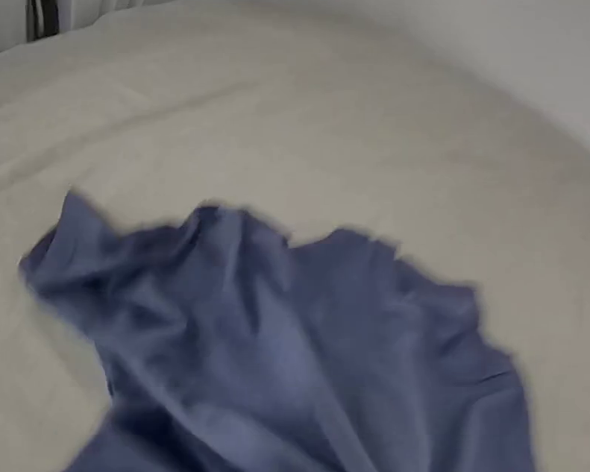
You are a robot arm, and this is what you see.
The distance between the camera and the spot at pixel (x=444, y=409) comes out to 23.3 cm.
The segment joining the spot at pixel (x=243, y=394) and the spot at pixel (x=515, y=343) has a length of 22.5 cm.
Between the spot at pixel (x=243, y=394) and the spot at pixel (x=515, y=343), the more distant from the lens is the spot at pixel (x=515, y=343).
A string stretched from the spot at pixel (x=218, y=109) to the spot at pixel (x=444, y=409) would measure 40.8 cm.
